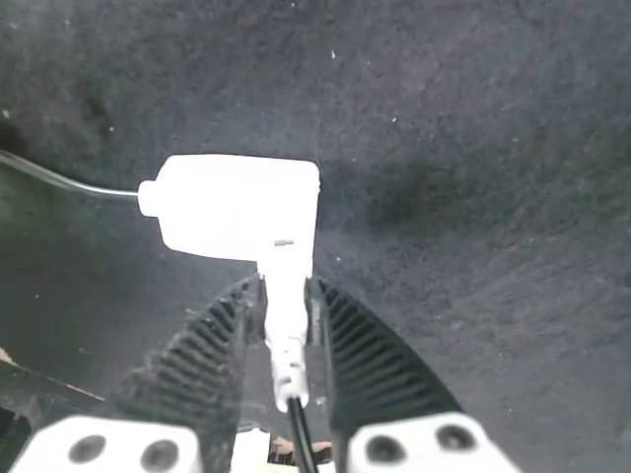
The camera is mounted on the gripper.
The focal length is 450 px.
How far is point [557, 147] from me, looking through this camera in millimeters? Format: JSON

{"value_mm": 133}

Say which is nearer to the lens: point [99, 224] or point [591, 109]. Format: JSON

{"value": "point [591, 109]"}

Point [341, 33] is further than point [391, 442] by how much in millimeters? Format: JSON

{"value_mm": 42}

Q: distance between point [341, 33] and point [224, 82] in millimeters? Format: JSON

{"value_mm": 36}

What distance separates point [195, 72] from point [591, 109] in millimeters? Format: JSON

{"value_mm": 112}

What's the depth of point [224, 82] in this frame in millimeters? Format: JSON

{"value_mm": 128}

Depth of point [195, 72] from the viewer in millimeters? Format: JSON

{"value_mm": 127}

